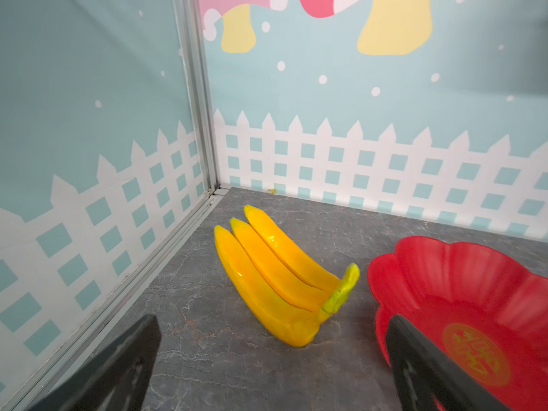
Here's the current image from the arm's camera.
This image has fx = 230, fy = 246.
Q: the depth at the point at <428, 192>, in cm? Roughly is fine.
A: 47 centimetres.
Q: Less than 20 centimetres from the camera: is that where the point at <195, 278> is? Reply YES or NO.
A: NO.
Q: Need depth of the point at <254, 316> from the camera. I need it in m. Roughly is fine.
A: 0.30 metres.
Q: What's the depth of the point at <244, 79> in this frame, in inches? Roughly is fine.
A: 18 inches.
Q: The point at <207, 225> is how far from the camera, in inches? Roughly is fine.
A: 17 inches.
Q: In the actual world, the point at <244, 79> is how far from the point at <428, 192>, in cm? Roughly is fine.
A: 43 centimetres.
